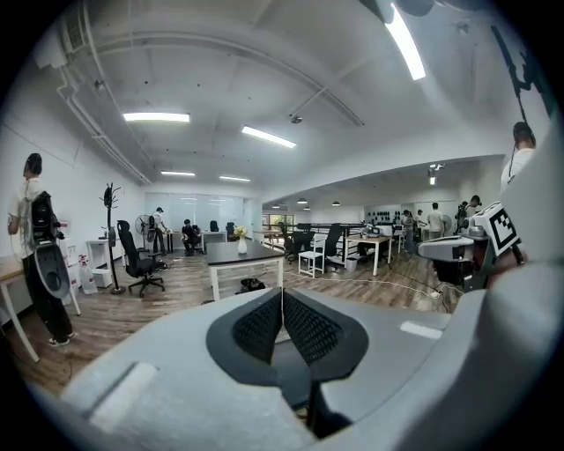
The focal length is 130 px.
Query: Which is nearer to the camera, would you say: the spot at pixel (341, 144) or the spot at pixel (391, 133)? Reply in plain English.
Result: Depth-wise, of the spot at pixel (341, 144) and the spot at pixel (391, 133), the nearer is the spot at pixel (391, 133).
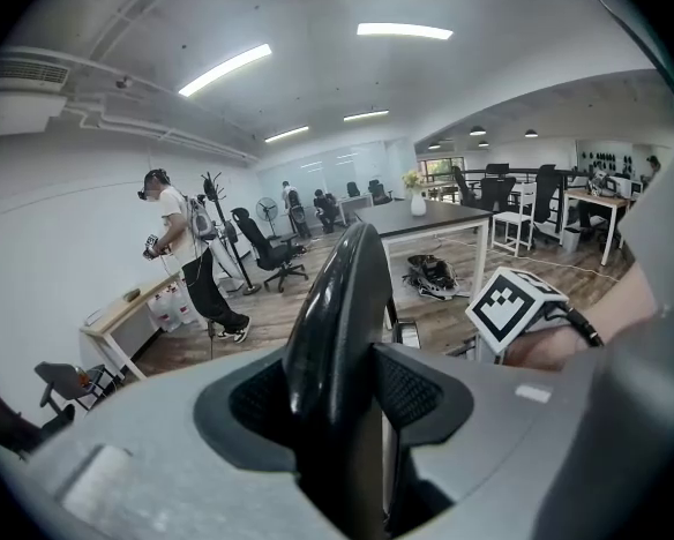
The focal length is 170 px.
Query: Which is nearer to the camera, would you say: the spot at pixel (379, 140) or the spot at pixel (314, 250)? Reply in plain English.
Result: Depth-wise, of the spot at pixel (379, 140) and the spot at pixel (314, 250), the nearer is the spot at pixel (314, 250).
